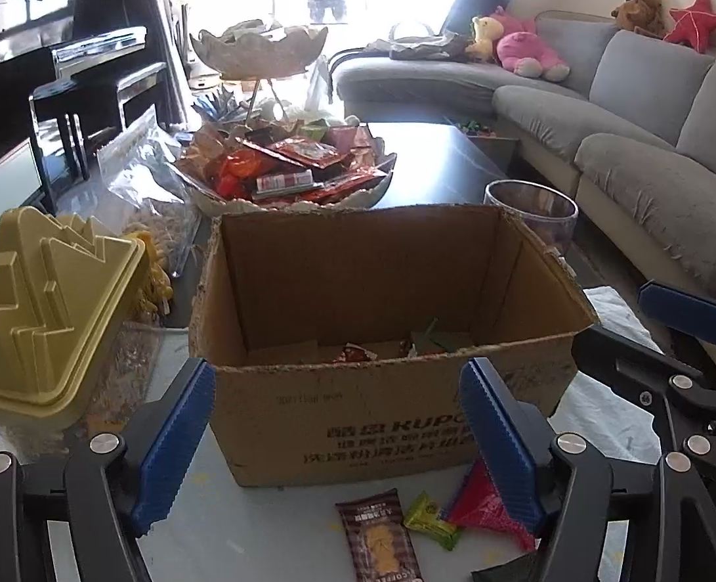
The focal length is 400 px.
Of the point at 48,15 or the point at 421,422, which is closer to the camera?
the point at 421,422

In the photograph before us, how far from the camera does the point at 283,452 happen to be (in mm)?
236

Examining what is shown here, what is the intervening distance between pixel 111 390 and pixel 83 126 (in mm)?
1984

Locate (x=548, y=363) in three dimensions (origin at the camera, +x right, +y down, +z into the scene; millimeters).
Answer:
(110, 43, 213)

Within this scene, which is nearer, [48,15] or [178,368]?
[178,368]

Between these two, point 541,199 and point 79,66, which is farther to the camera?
point 79,66

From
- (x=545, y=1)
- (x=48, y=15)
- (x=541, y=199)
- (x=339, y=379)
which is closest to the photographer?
(x=339, y=379)

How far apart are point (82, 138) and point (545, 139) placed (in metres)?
2.141

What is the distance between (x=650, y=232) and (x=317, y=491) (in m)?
1.033

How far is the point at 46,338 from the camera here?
20.9 centimetres

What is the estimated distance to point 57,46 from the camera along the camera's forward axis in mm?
975

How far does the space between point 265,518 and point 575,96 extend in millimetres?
2162

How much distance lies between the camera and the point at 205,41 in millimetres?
409

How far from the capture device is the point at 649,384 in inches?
3.98

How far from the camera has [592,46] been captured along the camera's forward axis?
162.9cm

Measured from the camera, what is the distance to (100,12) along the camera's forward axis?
5.344ft

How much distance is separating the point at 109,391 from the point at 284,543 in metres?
0.173

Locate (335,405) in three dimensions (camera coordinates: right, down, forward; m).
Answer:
(-0.011, 0.060, 0.204)

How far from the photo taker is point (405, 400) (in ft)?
0.690

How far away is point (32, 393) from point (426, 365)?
0.813 feet

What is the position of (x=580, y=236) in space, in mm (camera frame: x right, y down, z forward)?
(842, -188, 1349)

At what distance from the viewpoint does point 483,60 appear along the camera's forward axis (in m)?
2.024

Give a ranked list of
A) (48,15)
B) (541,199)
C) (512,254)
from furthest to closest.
1. (48,15)
2. (541,199)
3. (512,254)
